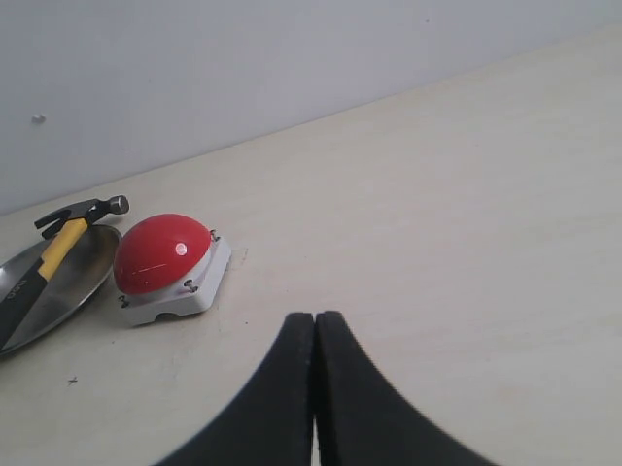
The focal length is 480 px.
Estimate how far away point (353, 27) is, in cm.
61.8
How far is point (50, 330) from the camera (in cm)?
48.5
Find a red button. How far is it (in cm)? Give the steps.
Pixel: (160, 249)
Opposite edges: (113, 273), (205, 227)
Apparent span = √((205 − 113)² + (273 − 227)²) = 103 px
Real span ≈ 9.0 cm
Distance from the camera = focal length × real span / apparent span = 480 × 9.0 / 103 = 41.9 cm
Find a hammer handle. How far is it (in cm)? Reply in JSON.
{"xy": [16, 305], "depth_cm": 44.8}
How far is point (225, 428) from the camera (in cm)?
6.9
